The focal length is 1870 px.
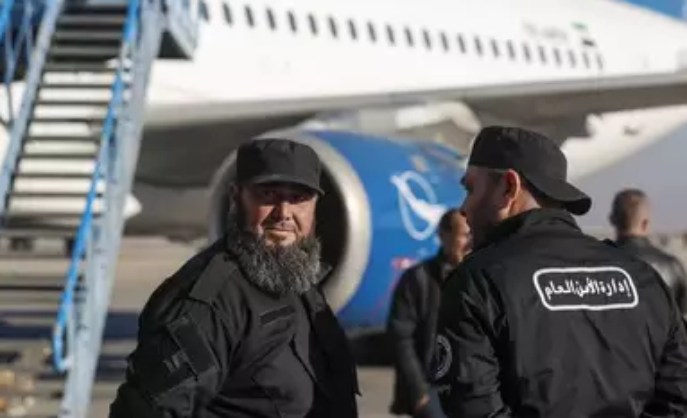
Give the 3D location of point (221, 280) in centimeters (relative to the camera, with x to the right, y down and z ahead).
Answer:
(-22, 13, 339)

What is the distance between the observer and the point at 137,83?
10.1 meters

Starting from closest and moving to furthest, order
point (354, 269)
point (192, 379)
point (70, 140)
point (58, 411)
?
point (192, 379)
point (58, 411)
point (70, 140)
point (354, 269)

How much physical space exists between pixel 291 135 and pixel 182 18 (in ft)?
3.67

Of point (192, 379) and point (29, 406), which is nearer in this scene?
point (192, 379)

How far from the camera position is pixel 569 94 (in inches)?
569

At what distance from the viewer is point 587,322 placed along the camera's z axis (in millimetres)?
3478

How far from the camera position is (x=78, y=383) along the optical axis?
27.5 feet

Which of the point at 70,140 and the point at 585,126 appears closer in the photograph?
the point at 70,140

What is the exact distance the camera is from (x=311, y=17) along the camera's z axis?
55.0 feet

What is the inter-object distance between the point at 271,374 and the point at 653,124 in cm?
2102

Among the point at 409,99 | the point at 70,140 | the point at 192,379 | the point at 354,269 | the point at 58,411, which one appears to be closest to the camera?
the point at 192,379

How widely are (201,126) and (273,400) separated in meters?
10.1

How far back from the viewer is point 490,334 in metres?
3.42

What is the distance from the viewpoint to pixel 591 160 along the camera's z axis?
23257 mm

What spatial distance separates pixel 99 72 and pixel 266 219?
6946 millimetres

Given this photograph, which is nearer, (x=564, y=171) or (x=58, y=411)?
(x=564, y=171)

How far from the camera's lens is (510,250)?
3.49 m

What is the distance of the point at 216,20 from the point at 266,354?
12.4m

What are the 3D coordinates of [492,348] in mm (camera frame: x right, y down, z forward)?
(273, 256, 3425)

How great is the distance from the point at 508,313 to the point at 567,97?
1126cm

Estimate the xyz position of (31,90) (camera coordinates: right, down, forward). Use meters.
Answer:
(-1.64, -0.62, 9.80)

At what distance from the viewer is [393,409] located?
6805 millimetres
